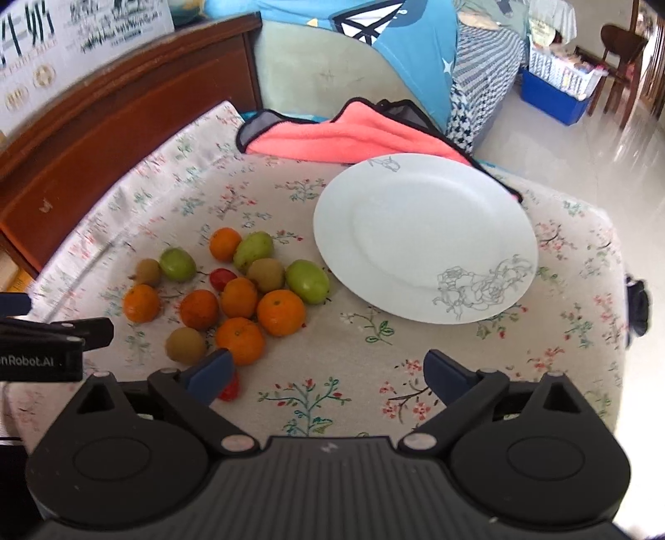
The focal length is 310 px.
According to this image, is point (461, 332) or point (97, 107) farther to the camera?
point (97, 107)

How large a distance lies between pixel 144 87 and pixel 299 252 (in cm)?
29.6

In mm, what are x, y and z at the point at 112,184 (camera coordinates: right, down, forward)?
(-269, -120, 305)

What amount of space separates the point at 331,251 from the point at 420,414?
13.9 cm

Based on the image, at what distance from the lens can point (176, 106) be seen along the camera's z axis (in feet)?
1.100

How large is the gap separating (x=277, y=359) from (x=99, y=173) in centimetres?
31.4

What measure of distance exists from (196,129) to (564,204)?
1.603ft

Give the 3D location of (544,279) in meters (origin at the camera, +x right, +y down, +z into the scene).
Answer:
(0.196, -0.001, 0.231)

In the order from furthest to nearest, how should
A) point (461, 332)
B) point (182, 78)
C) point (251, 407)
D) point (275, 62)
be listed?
point (275, 62) > point (182, 78) > point (461, 332) > point (251, 407)

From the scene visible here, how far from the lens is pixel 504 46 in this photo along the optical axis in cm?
77.2

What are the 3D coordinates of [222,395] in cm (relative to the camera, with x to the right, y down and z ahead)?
(-6.8, 7.5, 18.4)

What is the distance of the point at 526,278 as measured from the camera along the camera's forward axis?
213 millimetres

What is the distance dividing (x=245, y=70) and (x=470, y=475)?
542mm

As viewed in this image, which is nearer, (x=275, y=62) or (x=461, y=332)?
(x=461, y=332)

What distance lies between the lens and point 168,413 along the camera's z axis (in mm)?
69

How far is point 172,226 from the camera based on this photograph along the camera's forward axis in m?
0.295

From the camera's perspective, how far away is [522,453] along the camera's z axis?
0.046 metres

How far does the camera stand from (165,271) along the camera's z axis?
239mm

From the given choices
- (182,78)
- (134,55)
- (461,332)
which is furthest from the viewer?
(182,78)

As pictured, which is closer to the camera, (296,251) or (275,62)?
(296,251)

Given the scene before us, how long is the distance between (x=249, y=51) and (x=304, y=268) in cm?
41.3

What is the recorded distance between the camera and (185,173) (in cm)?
35.2

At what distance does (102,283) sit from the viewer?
0.854 ft
